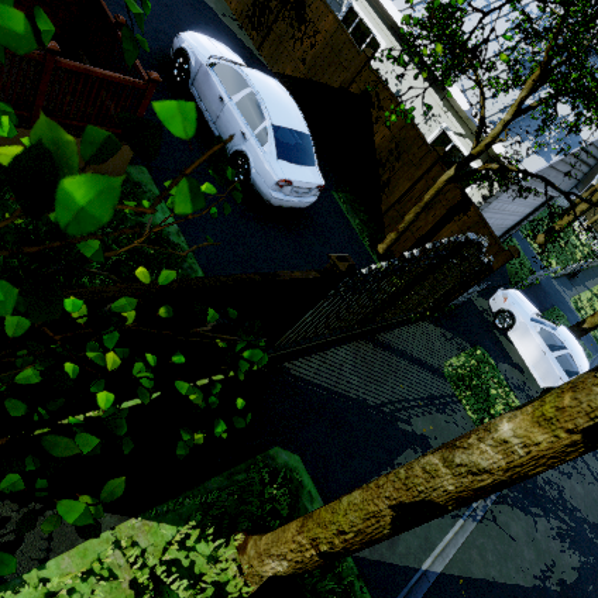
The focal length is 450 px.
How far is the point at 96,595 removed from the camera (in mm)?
4096

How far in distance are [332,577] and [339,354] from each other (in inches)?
156

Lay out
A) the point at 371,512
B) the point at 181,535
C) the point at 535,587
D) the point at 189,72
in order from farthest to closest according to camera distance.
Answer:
the point at 189,72, the point at 535,587, the point at 181,535, the point at 371,512

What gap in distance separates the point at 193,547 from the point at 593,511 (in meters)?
11.6

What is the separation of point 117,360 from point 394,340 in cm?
936

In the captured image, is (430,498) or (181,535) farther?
(181,535)

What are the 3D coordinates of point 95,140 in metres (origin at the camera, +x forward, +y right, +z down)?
(0.55, -0.23, -0.18)

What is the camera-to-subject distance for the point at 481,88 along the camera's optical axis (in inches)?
402

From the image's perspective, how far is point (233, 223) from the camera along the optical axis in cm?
885

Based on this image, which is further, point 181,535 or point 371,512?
point 181,535

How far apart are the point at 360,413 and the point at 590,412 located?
5.55 m

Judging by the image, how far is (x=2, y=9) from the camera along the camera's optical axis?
435 mm

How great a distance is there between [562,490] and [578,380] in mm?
10674

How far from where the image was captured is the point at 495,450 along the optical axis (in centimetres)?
305

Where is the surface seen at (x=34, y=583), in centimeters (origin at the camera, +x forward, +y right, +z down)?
(385, -240, 259)

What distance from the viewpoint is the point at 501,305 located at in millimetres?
14133

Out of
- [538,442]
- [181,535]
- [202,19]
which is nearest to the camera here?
[538,442]

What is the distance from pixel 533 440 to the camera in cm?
287

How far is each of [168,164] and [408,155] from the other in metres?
6.20

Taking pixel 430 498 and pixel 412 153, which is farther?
pixel 412 153

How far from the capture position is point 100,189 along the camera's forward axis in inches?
13.6

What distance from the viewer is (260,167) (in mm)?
9130

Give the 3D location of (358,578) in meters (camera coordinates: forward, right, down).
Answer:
(5.92, 0.86, 3.97)
